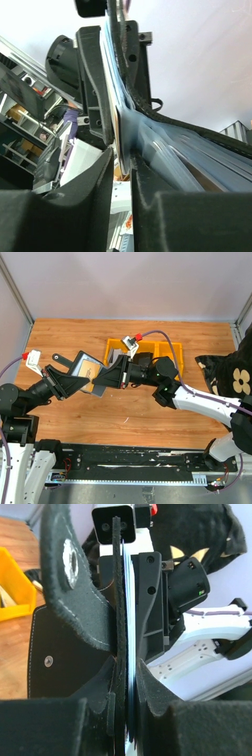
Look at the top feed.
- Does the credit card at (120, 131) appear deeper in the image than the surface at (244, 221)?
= yes
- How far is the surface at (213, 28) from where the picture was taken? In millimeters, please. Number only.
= 529
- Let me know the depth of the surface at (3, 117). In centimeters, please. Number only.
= 420.0
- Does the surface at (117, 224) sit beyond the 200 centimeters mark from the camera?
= no
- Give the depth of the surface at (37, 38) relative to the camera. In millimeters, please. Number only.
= 666
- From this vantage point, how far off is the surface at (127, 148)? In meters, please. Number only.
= 0.150
